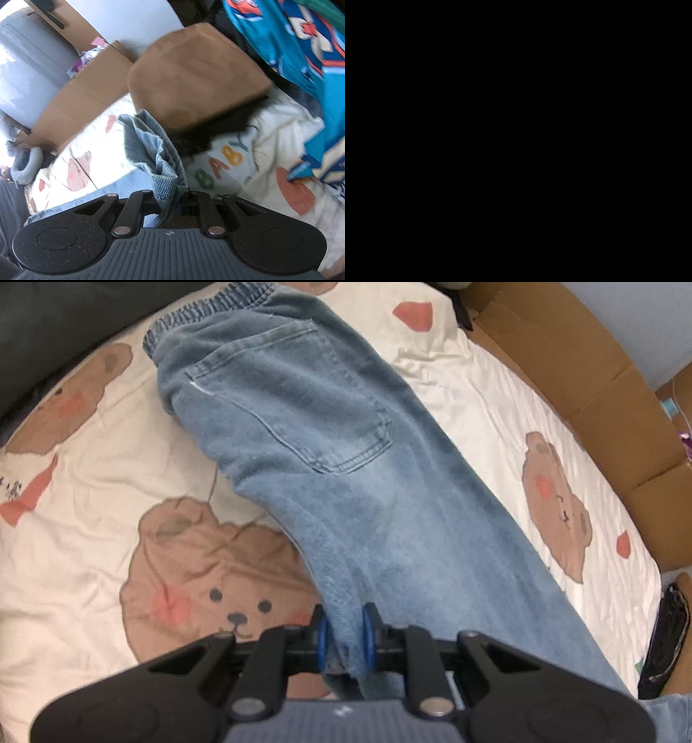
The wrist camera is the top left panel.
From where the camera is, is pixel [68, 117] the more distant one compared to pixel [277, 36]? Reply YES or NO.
YES.

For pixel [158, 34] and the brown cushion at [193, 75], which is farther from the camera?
pixel [158, 34]

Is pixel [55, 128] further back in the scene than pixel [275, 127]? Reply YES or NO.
YES.

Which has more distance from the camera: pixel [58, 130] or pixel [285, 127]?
pixel [58, 130]

